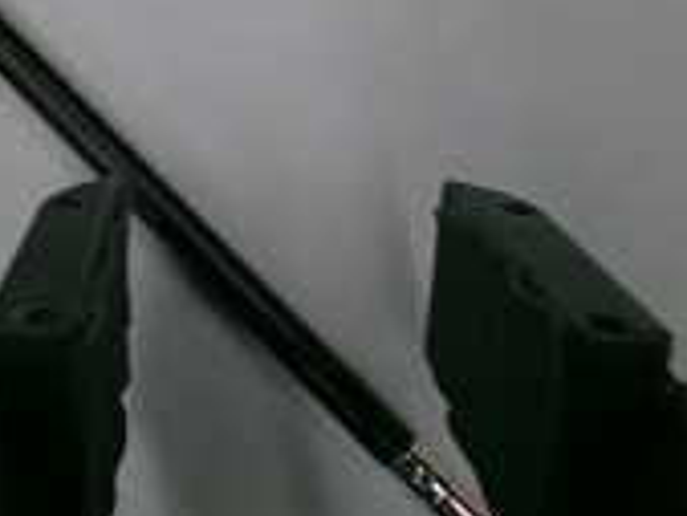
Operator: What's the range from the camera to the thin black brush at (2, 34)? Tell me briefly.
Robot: Somewhere near 11.0 cm.
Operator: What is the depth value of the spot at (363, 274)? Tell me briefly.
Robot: Roughly 11.9 cm.
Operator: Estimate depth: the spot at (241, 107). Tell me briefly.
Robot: Looks like 11.6 cm.
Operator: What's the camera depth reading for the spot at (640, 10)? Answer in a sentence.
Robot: The spot at (640, 10) sits about 12.5 cm away.
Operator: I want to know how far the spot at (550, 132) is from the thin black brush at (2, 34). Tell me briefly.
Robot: Around 7.5 cm.
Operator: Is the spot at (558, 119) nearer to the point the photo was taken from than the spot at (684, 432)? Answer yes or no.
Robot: No.
